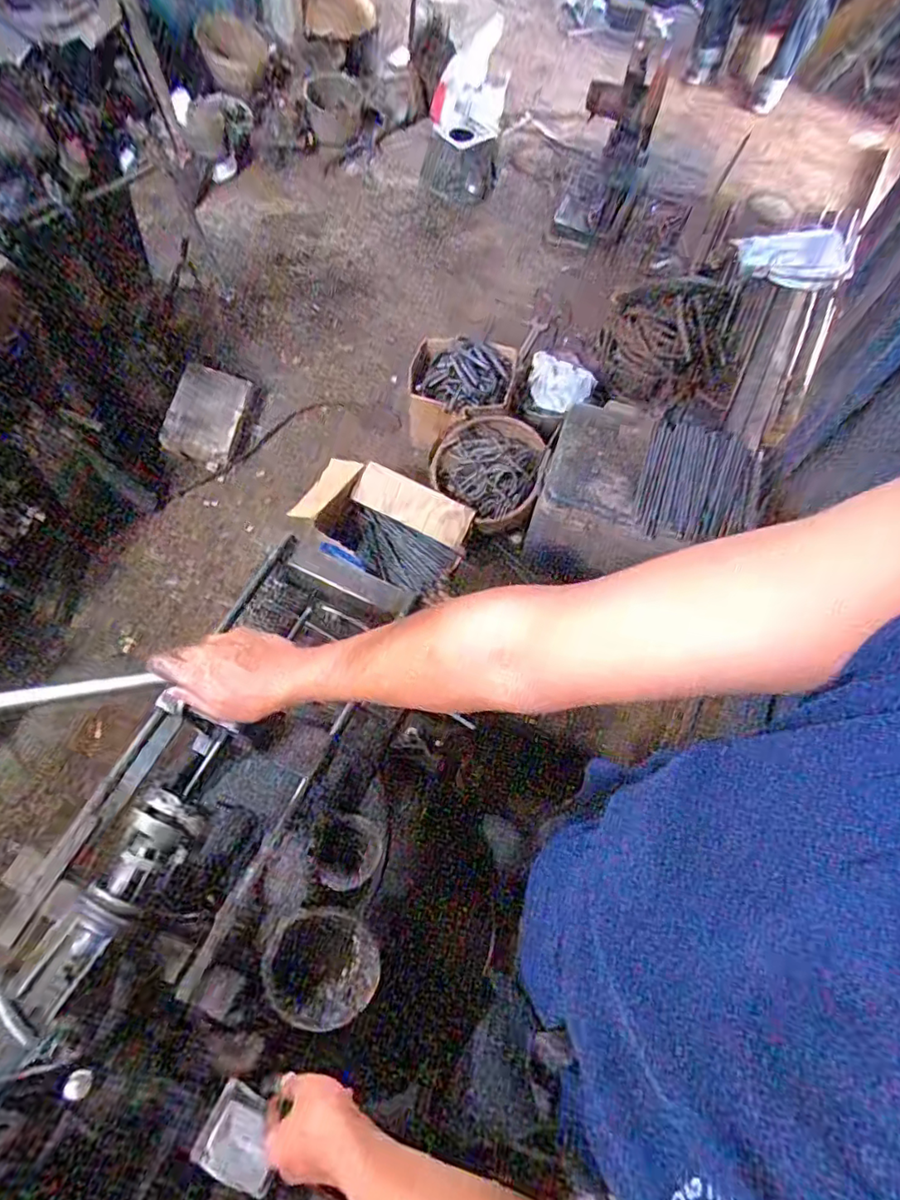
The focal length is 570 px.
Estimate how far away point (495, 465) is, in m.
1.549
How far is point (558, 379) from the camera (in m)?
1.683
